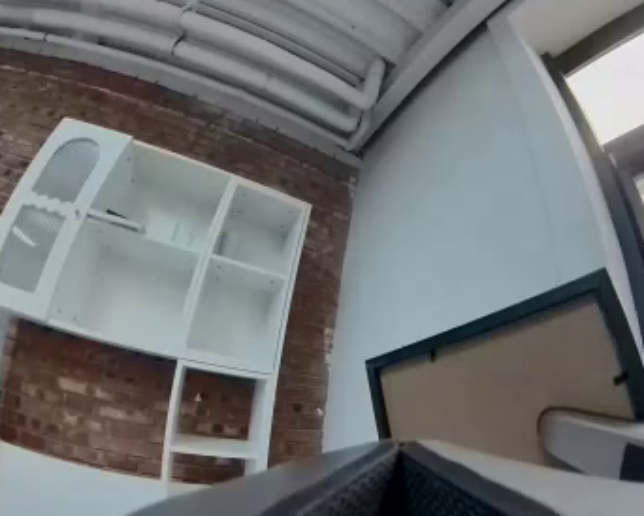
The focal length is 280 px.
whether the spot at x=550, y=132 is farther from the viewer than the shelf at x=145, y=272 No
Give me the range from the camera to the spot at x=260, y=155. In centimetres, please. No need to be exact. 158cm
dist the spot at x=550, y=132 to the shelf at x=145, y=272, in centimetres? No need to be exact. 137cm
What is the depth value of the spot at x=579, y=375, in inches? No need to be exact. 4in
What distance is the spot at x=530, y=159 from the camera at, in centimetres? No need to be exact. 61cm
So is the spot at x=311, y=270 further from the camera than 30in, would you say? Yes
